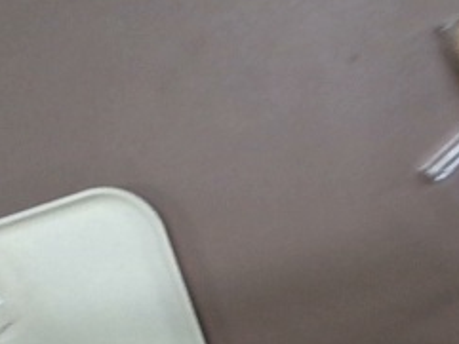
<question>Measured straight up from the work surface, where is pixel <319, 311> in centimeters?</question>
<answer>~0.0cm</answer>
